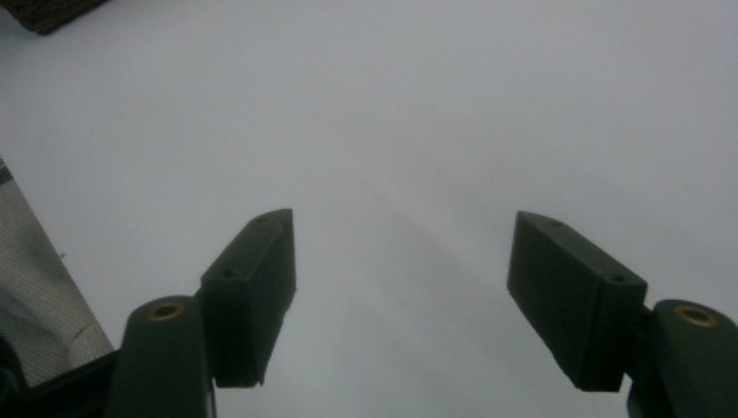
[INFO] the spot at <136, 110> depth: 26.9 cm
[INFO] estimated 3D distance, the spot at <181, 248> to the spot at <653, 187>: 26.9 cm
[INFO] depth at the spot at <181, 248>: 21.6 cm
[INFO] larger camera distance the spot at <298, 61> or the spot at <366, 373>: the spot at <298, 61>
[INFO] camera range to the spot at <653, 187>: 21.0 cm
